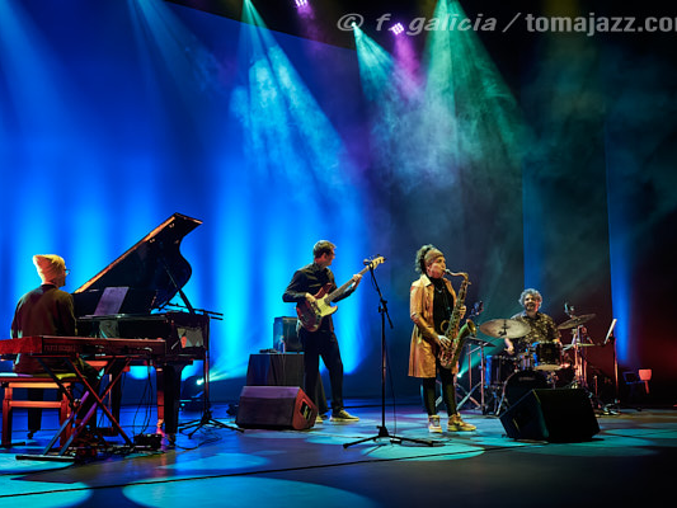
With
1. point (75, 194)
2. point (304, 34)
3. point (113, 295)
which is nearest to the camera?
point (113, 295)

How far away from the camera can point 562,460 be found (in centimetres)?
403

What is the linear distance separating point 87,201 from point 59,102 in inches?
52.0

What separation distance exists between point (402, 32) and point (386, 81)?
3.08 ft

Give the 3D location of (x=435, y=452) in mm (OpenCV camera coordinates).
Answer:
(607, 1251, 4363)

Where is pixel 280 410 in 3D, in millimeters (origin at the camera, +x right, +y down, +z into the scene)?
(-507, 1359, 5978)

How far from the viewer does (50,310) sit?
4.73m

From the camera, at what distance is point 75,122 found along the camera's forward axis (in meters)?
8.86

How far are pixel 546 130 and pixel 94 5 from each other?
696 centimetres

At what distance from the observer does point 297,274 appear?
6.59 metres

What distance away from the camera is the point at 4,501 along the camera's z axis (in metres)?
2.95

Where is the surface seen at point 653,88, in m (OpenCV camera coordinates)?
(4.58, -2.41, 10.16)

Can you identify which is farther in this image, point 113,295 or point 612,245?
point 612,245

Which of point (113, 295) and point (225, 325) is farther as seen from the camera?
point (225, 325)

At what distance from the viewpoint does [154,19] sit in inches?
385

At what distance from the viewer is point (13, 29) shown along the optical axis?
28.4 feet

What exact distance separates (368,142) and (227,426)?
662 centimetres

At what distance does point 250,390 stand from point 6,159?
14.8 feet

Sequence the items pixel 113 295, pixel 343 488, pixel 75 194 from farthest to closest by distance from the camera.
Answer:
1. pixel 75 194
2. pixel 113 295
3. pixel 343 488

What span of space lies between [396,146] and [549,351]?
537 cm

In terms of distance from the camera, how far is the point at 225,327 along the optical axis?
31.6 ft

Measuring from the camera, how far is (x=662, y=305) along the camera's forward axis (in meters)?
9.82

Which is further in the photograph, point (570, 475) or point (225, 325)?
point (225, 325)
